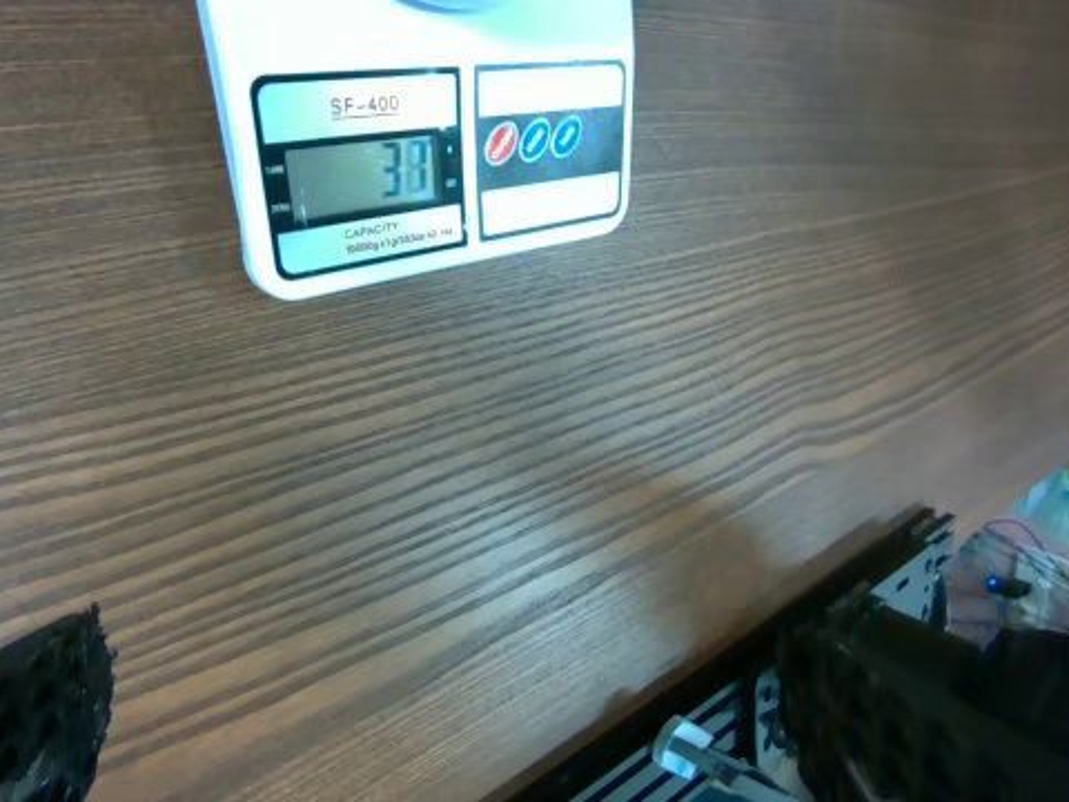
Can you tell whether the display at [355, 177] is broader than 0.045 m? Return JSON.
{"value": false}
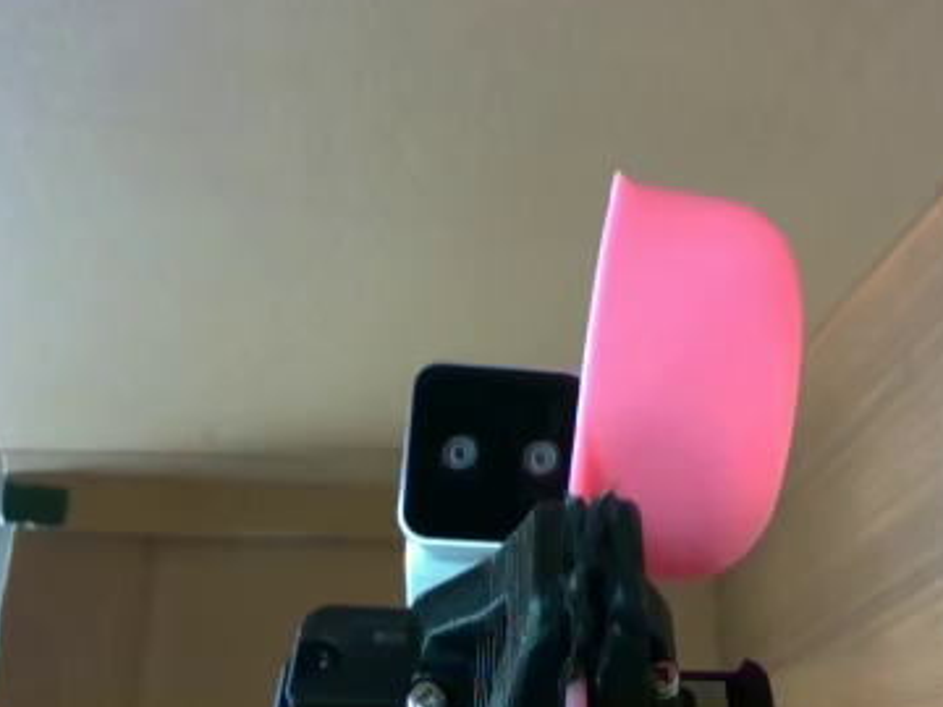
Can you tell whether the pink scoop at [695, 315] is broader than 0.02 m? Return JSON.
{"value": true}
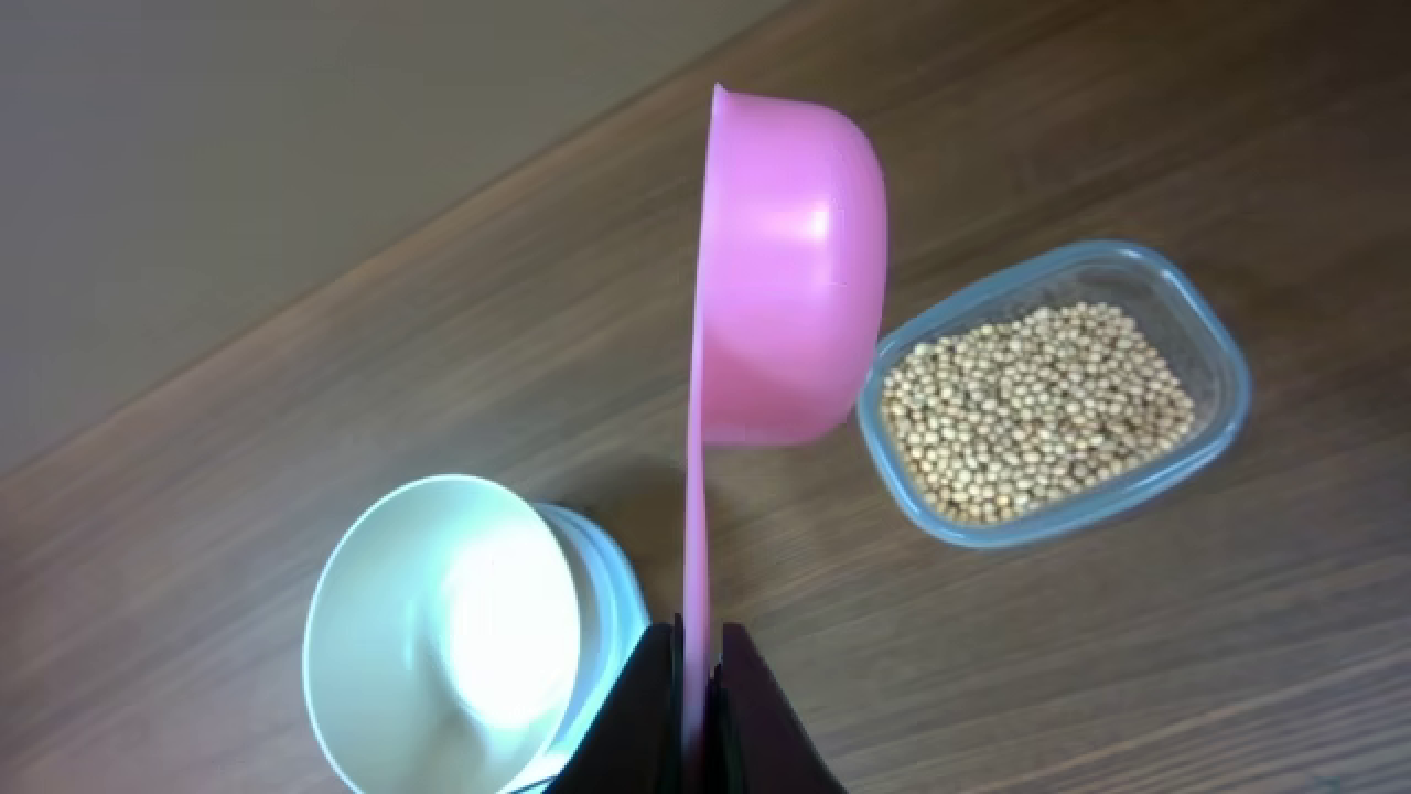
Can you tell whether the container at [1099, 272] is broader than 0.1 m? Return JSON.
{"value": true}
